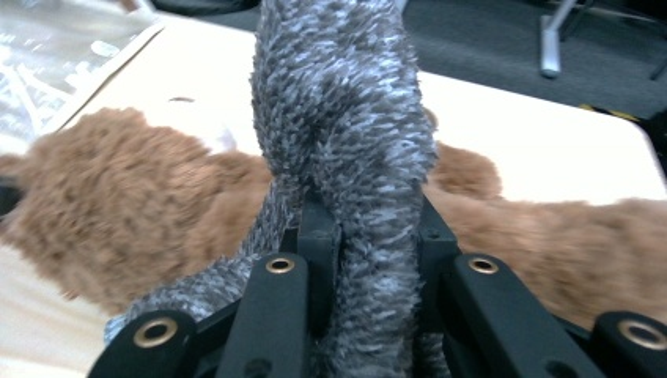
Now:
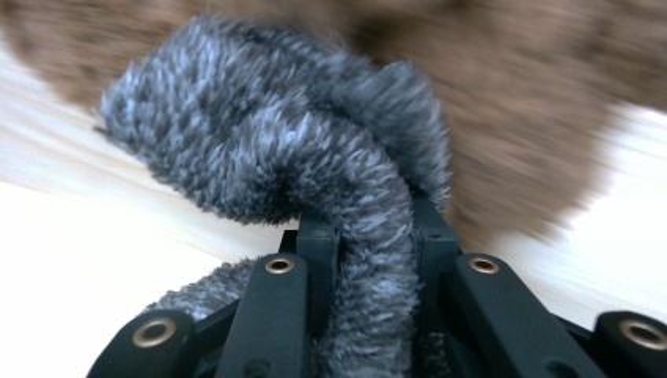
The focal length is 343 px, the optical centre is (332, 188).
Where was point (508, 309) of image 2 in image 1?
on the gripper
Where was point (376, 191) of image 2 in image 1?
moved
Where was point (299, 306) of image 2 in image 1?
on the gripper
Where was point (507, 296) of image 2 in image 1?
on the gripper
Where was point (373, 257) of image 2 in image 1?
moved
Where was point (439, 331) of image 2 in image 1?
on the gripper
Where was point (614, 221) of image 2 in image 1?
hidden
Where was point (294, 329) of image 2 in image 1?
on the gripper
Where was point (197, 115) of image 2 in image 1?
hidden
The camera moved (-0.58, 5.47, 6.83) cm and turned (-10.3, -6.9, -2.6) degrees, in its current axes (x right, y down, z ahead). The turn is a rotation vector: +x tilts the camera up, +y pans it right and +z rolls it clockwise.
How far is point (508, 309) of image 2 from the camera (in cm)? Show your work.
In image 1: it moves with the camera, so can't triangulate
Estimated depth ≈ 5.7 cm
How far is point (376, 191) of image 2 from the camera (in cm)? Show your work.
In image 1: it moved, so can't triangulate
Estimated depth ≈ 7.5 cm
